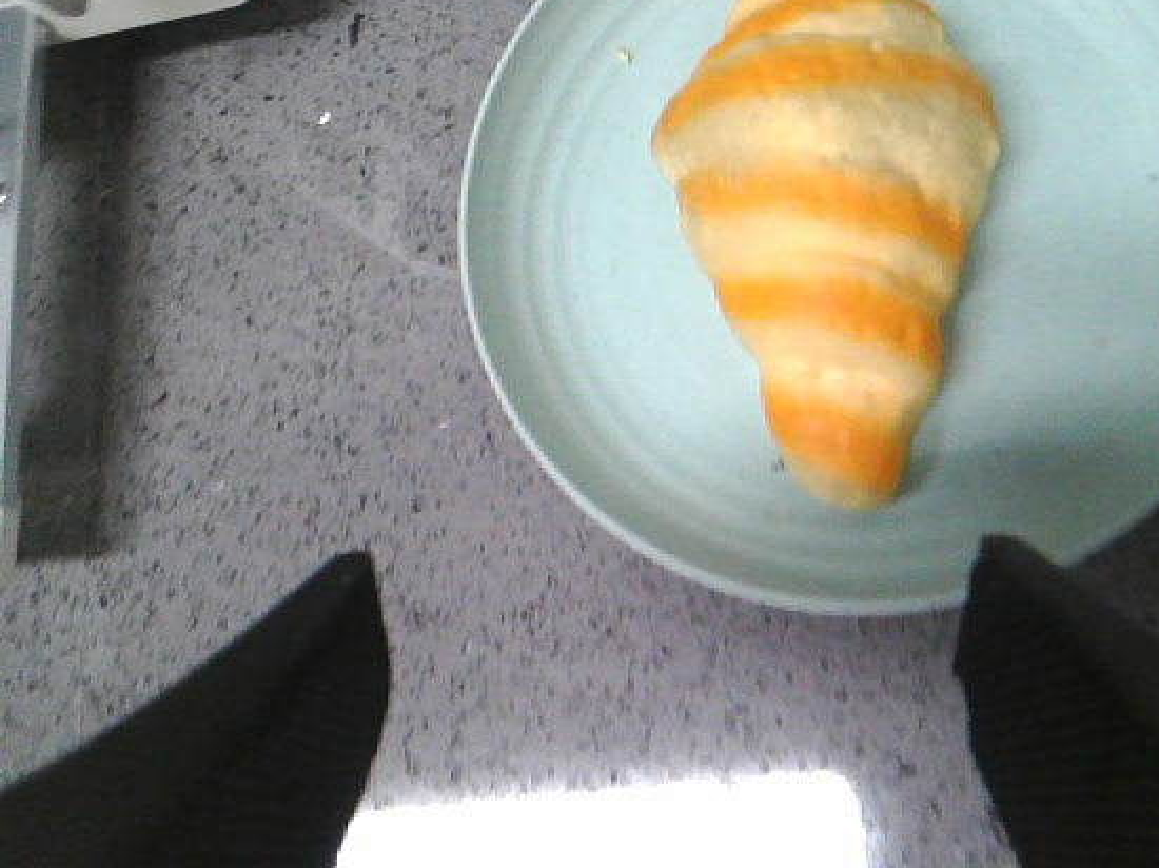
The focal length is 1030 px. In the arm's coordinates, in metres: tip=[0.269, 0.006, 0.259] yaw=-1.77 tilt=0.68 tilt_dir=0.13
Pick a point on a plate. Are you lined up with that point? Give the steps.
Plate: at (1111, 325)
Going straight down, the gripper lands at: (836, 626)
Offset right in the image ~ 0.072 m
Offset up in the image ~ 0.069 m
Image right, in the arm's axes = (cos(yaw), sin(yaw)) = (cos(-1.77), sin(-1.77)) = (-0.198, -0.980)
Image up, in the arm's axes = (-sin(yaw), cos(yaw)) = (0.980, -0.198)
Move = offset right * image right + offset up * image up = 0.072 * (-0.198, -0.980) + 0.069 * (0.980, -0.198) = (0.053, -0.084) m
New position = tip + move = (0.269, 0.006) + (0.053, -0.084) = (0.322, -0.078) m
Distance to move = sqrt(0.053**2 + (-0.084)**2) = 0.099 m
Lined up (within 0.02 m)? 0.099 >= 0.02, so no
